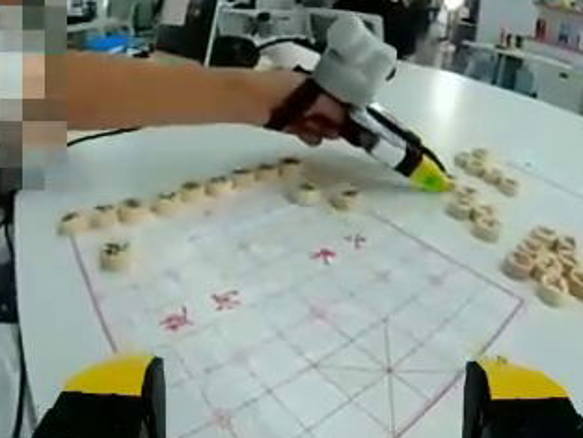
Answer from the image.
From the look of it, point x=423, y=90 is thirty-four inches from the camera.
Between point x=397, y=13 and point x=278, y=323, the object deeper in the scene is point x=397, y=13.
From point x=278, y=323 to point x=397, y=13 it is seventy-three inches.
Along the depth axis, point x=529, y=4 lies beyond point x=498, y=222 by one hundred thirty inches.
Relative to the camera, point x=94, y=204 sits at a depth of fourteen inches.
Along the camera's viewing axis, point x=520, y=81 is one hundred twenty-seven inches out.
